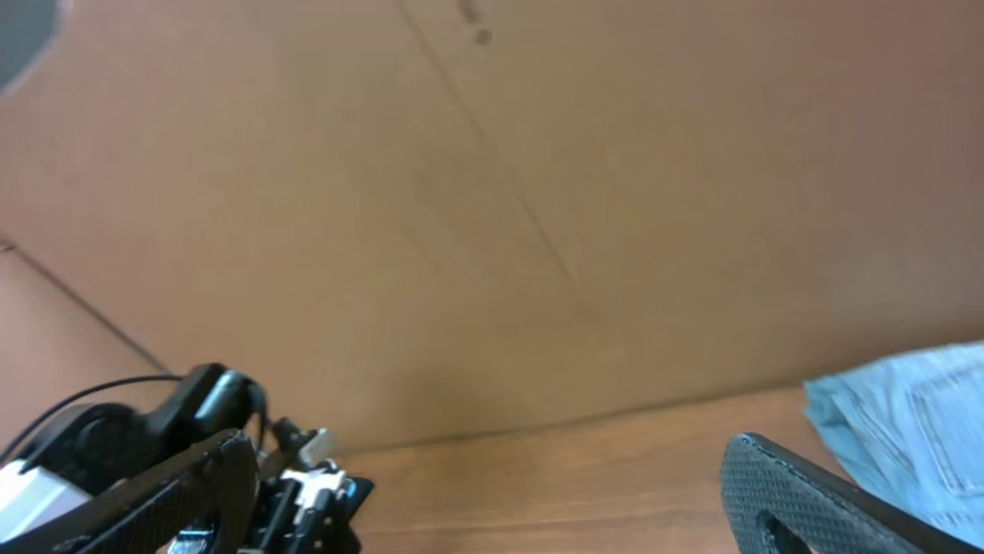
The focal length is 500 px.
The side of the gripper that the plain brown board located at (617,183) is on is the right.
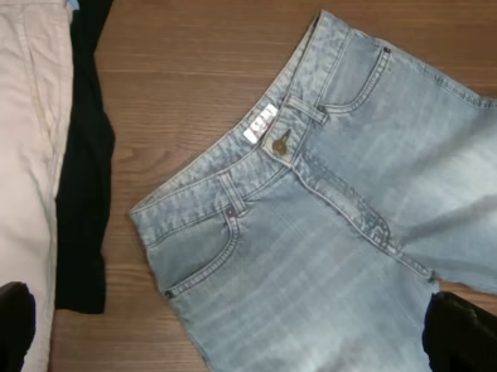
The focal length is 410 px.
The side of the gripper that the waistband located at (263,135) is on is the right.
